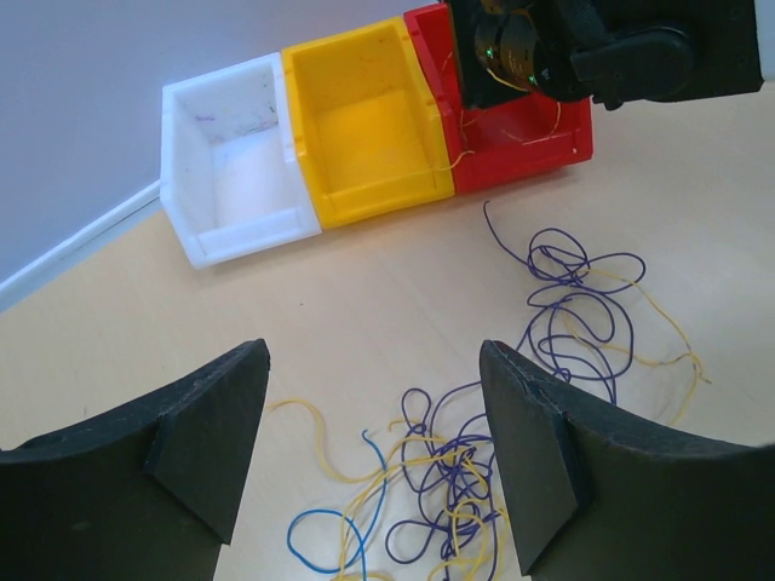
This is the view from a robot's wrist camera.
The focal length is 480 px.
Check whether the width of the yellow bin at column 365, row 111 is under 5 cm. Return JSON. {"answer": false}
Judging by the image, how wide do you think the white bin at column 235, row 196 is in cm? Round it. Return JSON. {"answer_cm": 12}
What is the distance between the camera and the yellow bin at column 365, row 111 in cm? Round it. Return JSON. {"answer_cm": 50}
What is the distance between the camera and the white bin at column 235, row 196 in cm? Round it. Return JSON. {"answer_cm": 48}
